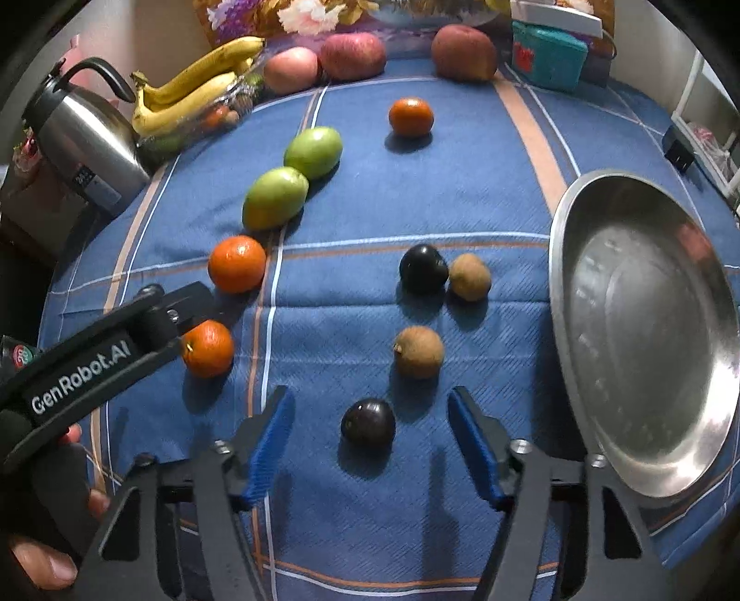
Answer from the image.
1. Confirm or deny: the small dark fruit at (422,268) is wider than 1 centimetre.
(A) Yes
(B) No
(A) Yes
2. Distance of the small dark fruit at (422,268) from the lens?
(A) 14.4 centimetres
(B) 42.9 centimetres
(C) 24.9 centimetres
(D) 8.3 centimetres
(A) 14.4 centimetres
